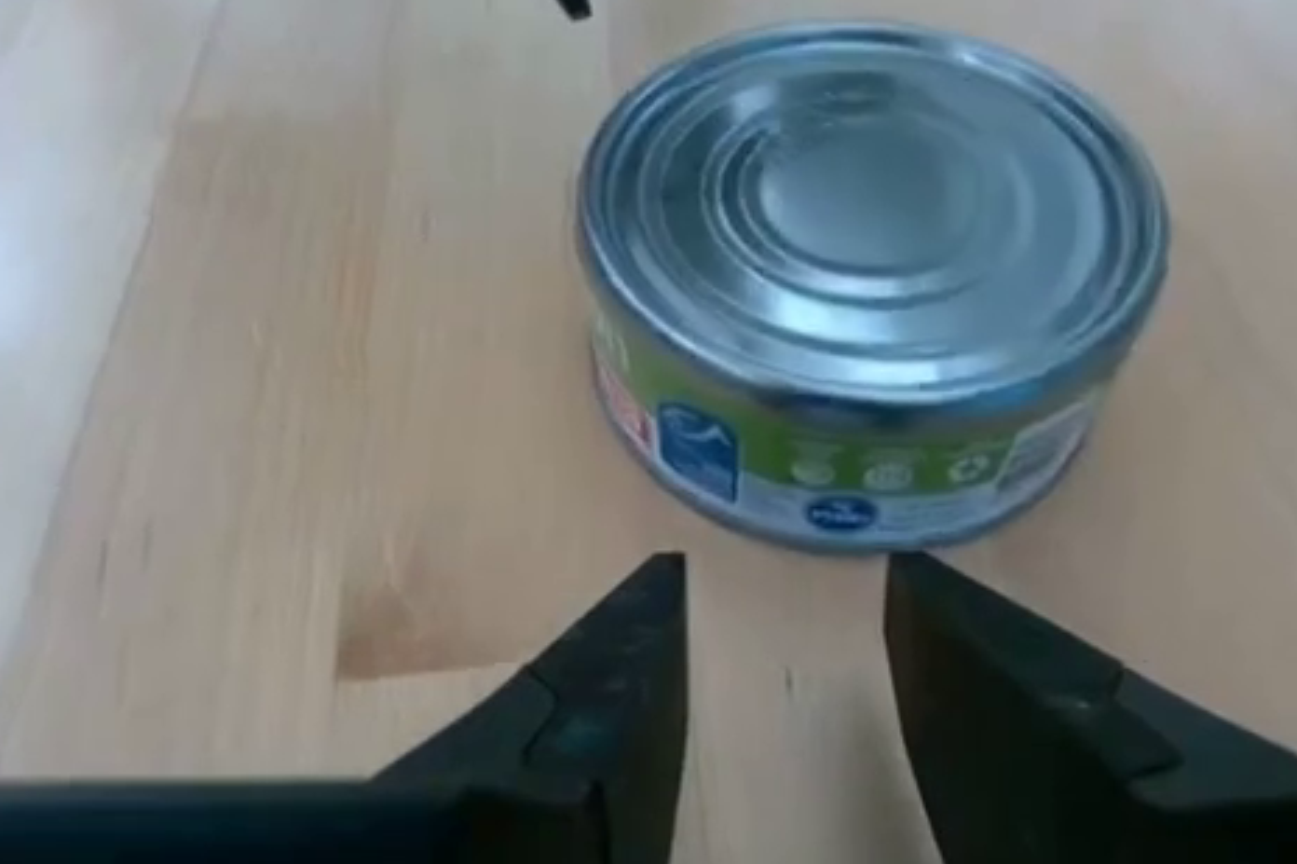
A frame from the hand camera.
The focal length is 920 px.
the can grip opening	7.2 cm
range to the can	11.7 cm
